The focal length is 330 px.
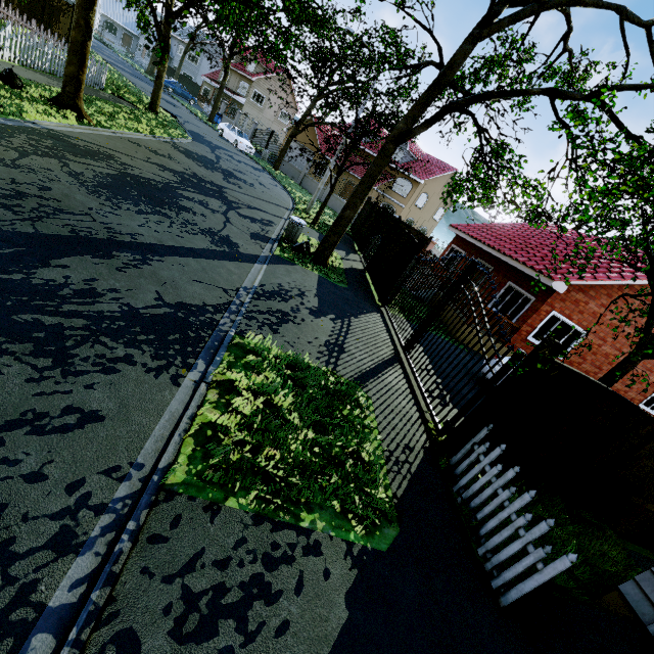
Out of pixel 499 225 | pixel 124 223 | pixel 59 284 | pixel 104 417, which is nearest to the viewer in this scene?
pixel 104 417

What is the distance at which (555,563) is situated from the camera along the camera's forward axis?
356 centimetres

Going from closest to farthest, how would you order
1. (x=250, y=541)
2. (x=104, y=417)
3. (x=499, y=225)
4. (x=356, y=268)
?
(x=250, y=541) → (x=104, y=417) → (x=356, y=268) → (x=499, y=225)

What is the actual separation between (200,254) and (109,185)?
9.99ft

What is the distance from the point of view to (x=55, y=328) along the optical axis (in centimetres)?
388

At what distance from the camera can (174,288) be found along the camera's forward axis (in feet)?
19.3

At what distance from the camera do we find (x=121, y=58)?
4238 centimetres

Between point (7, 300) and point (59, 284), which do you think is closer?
point (7, 300)

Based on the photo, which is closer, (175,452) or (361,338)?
(175,452)

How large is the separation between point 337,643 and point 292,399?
280 centimetres

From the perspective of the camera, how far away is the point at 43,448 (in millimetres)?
2830

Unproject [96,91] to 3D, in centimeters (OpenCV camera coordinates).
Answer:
(-1125, -1150, 1597)

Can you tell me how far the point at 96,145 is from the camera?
993 cm

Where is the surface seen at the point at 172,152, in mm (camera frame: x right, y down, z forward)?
(-6850, -7709, 14469)

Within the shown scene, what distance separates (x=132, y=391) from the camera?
374 centimetres

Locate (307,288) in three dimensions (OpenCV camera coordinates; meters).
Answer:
(-0.57, -1.09, 9.29)

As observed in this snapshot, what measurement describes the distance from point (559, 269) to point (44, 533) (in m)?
15.5

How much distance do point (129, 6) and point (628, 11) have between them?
777 inches

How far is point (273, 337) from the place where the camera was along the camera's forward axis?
246 inches

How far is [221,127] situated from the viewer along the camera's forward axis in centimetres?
2980

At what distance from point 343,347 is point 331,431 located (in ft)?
9.20

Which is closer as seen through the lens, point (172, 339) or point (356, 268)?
point (172, 339)

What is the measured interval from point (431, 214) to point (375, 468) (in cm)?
4136
